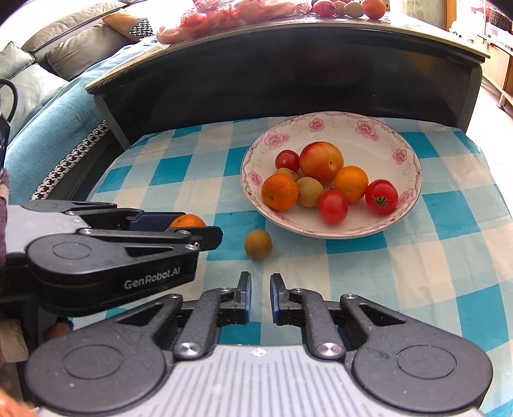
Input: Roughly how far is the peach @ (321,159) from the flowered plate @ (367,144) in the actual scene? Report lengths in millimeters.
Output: About 87 mm.
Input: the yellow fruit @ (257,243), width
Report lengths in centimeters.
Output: Something like 2.4 cm.
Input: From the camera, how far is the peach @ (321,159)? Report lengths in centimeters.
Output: That's 21.0 cm.
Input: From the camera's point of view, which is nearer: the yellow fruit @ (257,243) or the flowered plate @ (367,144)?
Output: It's the yellow fruit.
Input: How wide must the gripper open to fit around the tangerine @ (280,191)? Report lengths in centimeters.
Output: It measures about 3.3 cm.
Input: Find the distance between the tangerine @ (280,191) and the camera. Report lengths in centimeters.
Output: The depth is 19.8 cm.
